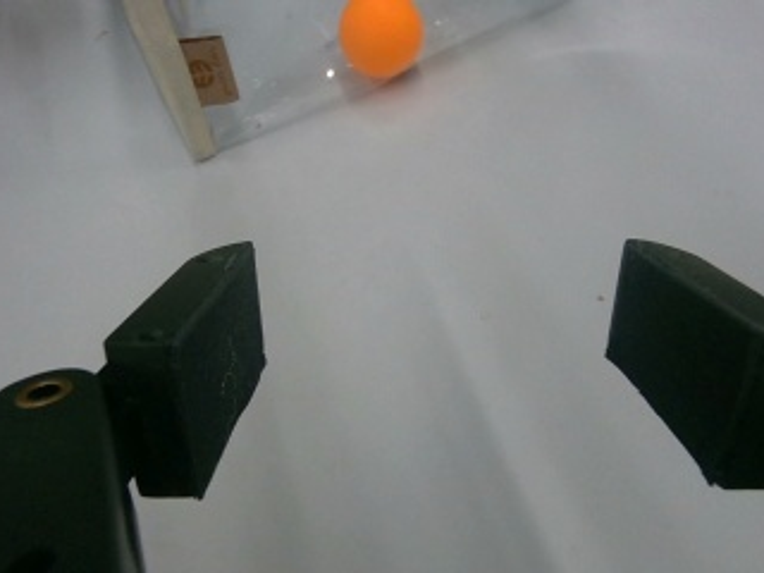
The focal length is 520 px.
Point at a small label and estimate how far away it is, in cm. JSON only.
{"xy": [206, 53], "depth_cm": 21.4}
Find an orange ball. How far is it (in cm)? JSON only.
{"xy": [373, 44], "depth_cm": 23.9}
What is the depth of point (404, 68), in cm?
25.0
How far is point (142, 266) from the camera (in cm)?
23.2
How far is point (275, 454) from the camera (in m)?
0.19
